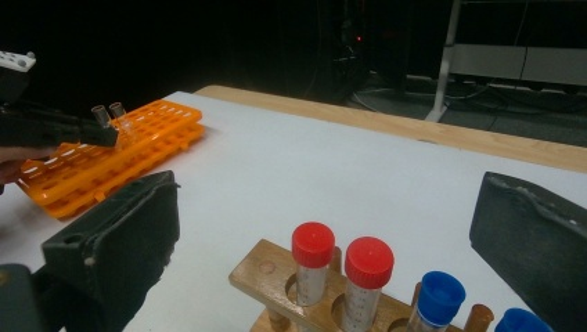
Operator: What's the distance to the wooden rack at (277, 273) from the camera position?
Robot: Roughly 0.6ft.
Operator: Of the spot at (301, 137) and the spot at (508, 15), which has the smaller depth?
Robot: That's the spot at (301, 137).
Operator: If I'm looking through this camera, how far away is the spot at (521, 25)?
Robot: The spot at (521, 25) sits about 4.9ft away.
Operator: Looking at this photo, is the spot at (251, 87) or the spot at (251, 202) farther from where the picture was taken?
Robot: The more distant is the spot at (251, 87).
Operator: Tell me how far into the scene the spot at (265, 28) sits, measured from the camera.
Robot: Around 5.1ft.
